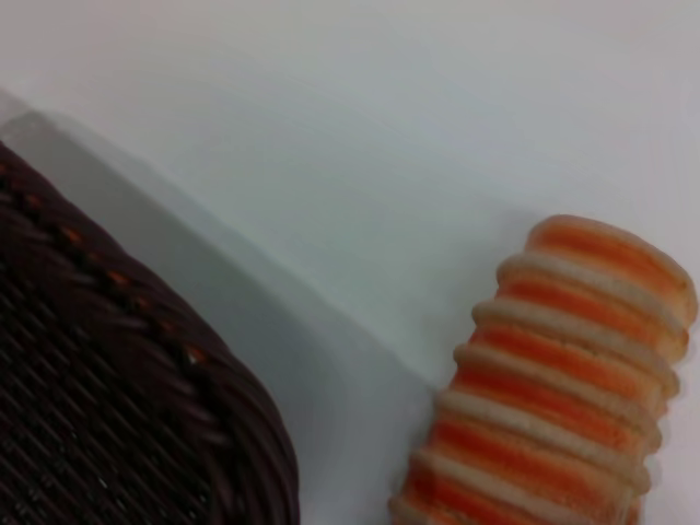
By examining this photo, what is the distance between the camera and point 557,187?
258 mm

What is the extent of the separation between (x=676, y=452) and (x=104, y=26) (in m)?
0.34

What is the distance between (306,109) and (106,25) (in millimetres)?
137

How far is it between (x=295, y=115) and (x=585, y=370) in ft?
0.57

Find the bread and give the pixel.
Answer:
(547,383)

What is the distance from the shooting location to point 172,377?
0.15 metres

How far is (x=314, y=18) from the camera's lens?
1.073ft

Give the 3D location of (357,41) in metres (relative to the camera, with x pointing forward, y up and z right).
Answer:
(0.315, 0.106, 0.000)

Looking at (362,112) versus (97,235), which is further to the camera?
(362,112)

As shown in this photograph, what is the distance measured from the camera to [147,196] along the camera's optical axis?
29.8 centimetres

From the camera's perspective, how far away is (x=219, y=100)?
0.32 metres

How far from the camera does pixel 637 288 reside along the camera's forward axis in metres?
0.20

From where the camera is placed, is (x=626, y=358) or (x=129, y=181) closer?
(x=626, y=358)

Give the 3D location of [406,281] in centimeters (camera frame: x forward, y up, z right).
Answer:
(25.3, -0.7, 1.9)

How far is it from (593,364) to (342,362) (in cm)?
9.0

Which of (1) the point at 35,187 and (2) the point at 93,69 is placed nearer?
(1) the point at 35,187

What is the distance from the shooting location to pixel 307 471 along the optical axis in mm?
230

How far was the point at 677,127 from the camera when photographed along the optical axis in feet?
0.85
